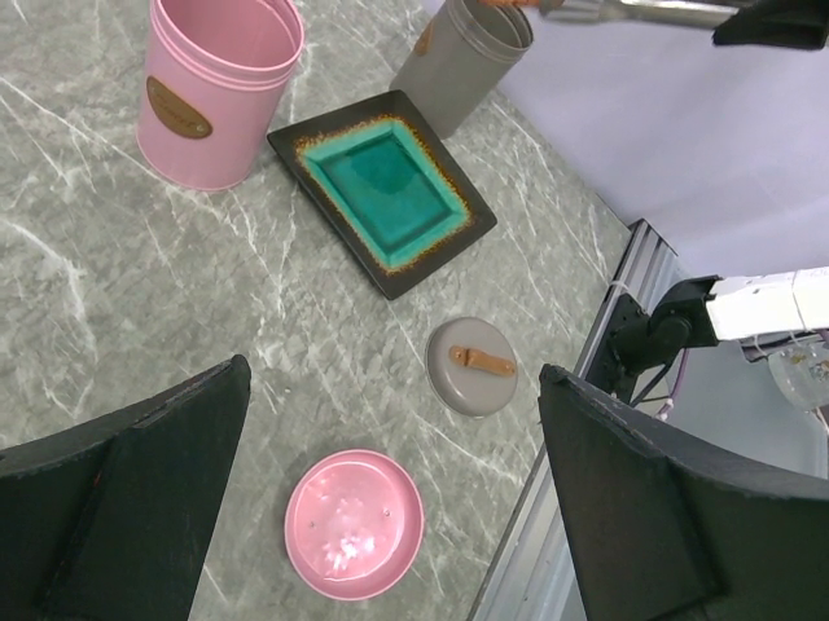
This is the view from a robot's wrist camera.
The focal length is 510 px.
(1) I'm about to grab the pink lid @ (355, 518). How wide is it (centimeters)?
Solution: Maybe 11.2 centimeters.
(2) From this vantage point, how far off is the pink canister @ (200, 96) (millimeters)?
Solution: The depth is 365 millimeters.
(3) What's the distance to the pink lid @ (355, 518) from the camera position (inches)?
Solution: Estimated at 16.5 inches.
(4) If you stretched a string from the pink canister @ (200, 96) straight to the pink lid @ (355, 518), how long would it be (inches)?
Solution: ~13.8 inches
